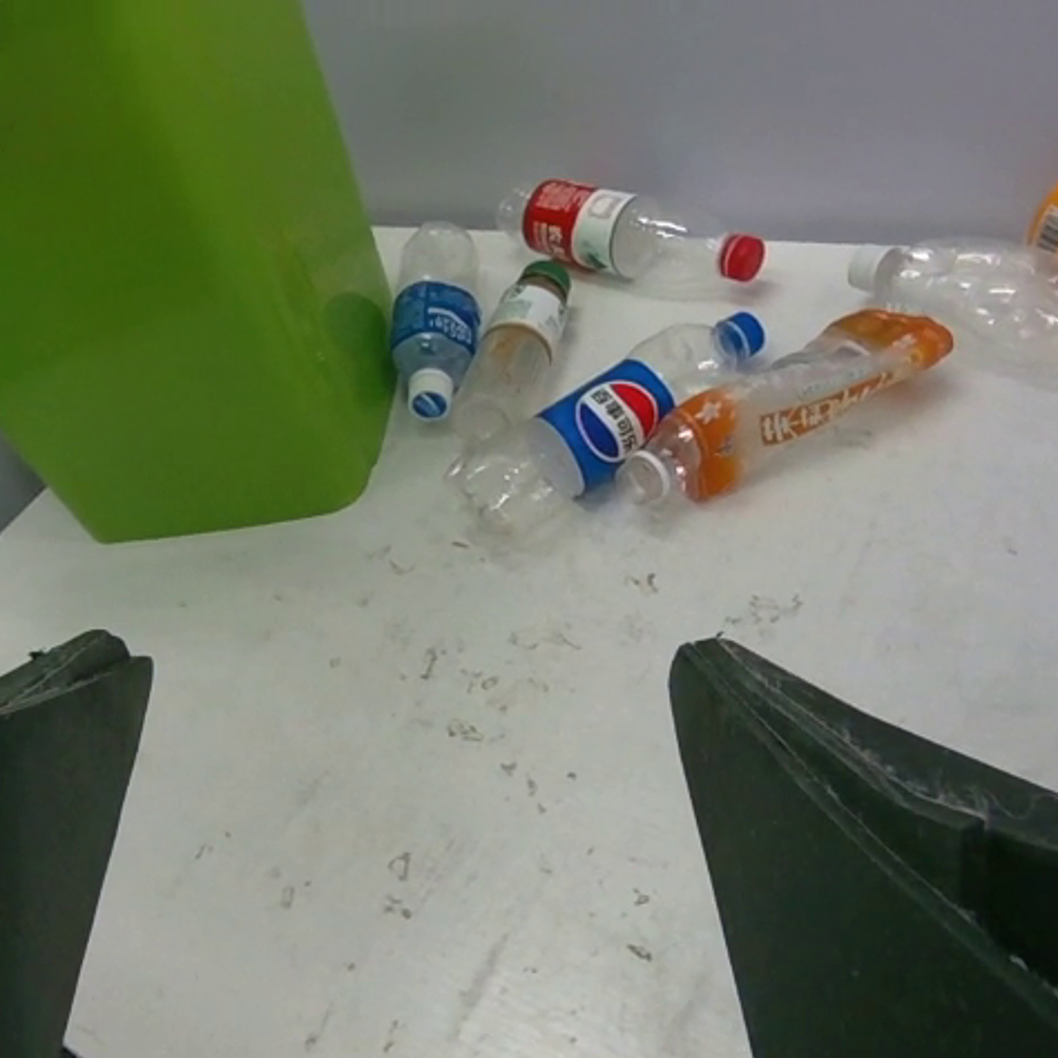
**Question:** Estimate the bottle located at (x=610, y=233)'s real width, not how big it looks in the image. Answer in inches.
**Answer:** 2.3 in.

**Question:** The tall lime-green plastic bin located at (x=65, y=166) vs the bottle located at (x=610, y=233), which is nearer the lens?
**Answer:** The tall lime-green plastic bin.

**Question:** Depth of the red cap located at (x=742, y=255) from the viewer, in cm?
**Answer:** 67.5 cm.

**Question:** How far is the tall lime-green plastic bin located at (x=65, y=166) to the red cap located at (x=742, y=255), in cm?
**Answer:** 44.5 cm.

